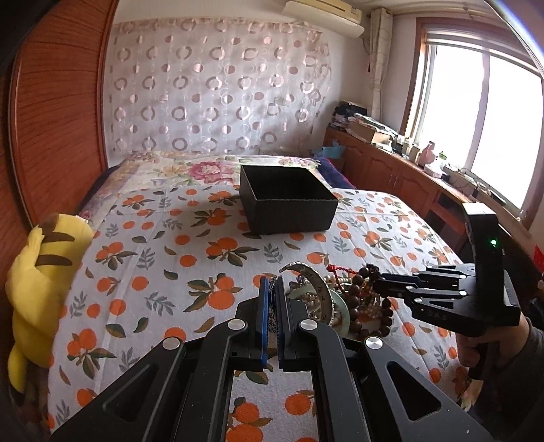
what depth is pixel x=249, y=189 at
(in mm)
296 mm.

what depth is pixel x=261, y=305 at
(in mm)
93 mm.

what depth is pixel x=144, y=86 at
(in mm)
1355 mm.

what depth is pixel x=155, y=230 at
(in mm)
275 mm.

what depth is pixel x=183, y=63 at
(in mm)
1354 mm.

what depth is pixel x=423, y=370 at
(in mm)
146 mm.

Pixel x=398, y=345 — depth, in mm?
177 mm.

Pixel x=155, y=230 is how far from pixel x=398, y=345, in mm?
354 mm.

